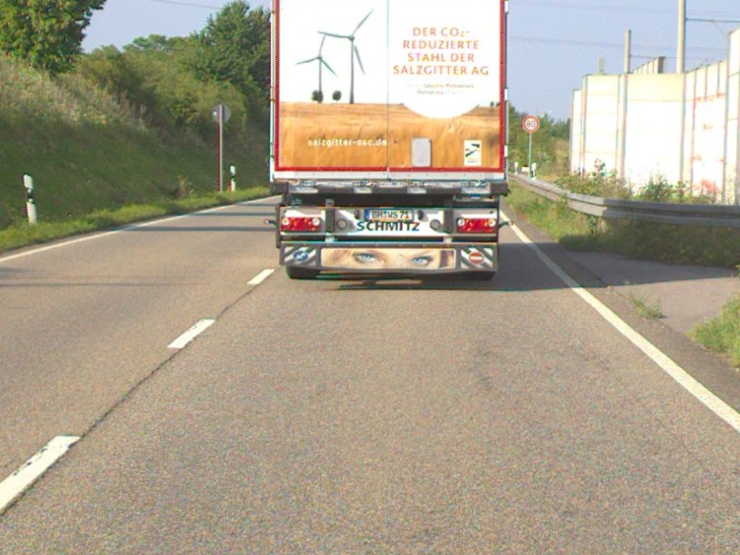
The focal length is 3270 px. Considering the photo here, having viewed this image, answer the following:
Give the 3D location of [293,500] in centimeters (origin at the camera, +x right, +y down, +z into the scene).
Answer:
(-33, 96, 1426)

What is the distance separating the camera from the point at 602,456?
16281 millimetres

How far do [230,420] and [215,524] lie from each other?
4.94m

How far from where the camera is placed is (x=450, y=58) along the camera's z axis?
33995mm

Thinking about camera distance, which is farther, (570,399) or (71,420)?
(570,399)

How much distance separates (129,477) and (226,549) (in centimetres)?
267

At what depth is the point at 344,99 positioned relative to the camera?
111 feet

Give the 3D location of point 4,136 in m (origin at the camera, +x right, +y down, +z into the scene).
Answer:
(-8.47, -3.23, 75.87)

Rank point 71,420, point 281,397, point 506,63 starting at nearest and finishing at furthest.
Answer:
point 71,420 → point 281,397 → point 506,63

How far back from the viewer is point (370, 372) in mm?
22009

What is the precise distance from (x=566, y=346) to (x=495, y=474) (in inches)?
389

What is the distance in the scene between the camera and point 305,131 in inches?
1328

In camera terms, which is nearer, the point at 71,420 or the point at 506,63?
the point at 71,420

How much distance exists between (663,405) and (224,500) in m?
5.74

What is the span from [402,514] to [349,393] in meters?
6.56

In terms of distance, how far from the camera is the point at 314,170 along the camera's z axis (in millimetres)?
34184

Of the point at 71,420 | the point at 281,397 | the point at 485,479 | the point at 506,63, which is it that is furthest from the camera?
the point at 506,63

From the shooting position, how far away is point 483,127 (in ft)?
112

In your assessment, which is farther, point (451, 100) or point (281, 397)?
point (451, 100)

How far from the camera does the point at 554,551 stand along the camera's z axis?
12.4 metres

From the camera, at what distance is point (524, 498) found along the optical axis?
14.3 meters

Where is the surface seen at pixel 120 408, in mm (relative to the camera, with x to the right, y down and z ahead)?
(-1428, 746, 18781)

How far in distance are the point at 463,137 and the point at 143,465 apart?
62.2 feet
